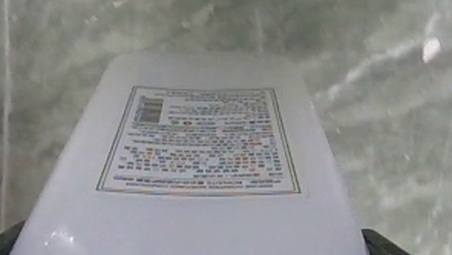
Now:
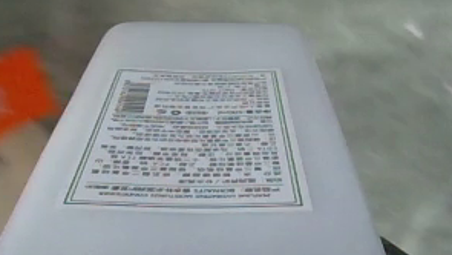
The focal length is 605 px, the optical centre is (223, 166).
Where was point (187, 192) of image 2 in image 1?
moved
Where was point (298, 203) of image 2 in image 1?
moved
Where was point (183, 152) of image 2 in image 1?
moved
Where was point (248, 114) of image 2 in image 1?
moved
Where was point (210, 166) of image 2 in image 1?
moved
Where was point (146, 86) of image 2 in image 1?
moved
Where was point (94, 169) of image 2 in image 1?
moved
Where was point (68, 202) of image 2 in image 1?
moved
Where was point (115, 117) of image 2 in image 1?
moved
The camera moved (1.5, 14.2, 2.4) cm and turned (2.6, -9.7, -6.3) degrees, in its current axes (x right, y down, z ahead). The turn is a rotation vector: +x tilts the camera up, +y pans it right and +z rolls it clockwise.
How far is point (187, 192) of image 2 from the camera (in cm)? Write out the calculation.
Match in image 1: it moved, so can't triangulate
Estimated depth ≈ 11.3 cm
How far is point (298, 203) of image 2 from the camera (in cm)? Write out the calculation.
Match in image 1: it moved, so can't triangulate
Estimated depth ≈ 11.1 cm
